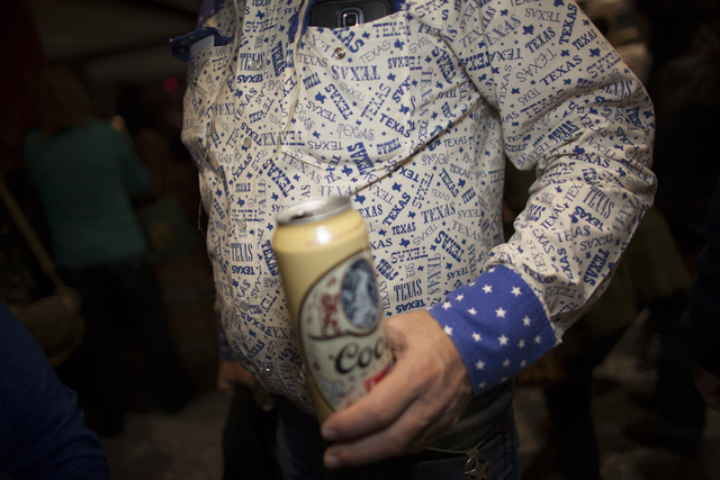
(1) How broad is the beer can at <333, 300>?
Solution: 2.6 inches
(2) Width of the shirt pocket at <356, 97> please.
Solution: 5.9 inches
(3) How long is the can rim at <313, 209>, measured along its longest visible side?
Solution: 2.3 inches
